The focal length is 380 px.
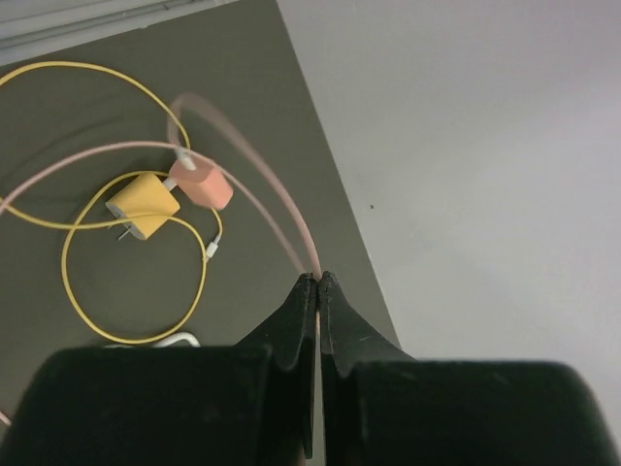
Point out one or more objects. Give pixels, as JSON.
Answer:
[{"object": "pink cable", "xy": [309, 245]}]

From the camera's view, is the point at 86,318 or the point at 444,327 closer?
the point at 86,318

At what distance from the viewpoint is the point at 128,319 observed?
1.106ft

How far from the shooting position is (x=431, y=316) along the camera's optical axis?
22.95 inches

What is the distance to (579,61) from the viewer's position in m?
0.294

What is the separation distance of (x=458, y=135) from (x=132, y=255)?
0.339 metres

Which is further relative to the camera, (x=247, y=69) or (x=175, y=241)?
(x=247, y=69)

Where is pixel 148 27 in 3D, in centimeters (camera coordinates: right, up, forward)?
(-14.9, 18.4, 33.6)

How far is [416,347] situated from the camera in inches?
25.65

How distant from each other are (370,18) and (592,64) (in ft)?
0.662

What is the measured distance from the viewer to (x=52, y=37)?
29.2 cm

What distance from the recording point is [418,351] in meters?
0.658

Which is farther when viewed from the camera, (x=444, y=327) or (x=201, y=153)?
(x=444, y=327)

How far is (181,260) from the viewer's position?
371 millimetres

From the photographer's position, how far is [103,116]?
314 mm

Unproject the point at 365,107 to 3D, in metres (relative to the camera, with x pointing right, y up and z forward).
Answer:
(0.058, 0.148, 0.444)

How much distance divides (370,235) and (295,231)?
0.140 metres

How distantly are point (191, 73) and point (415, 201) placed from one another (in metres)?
0.293
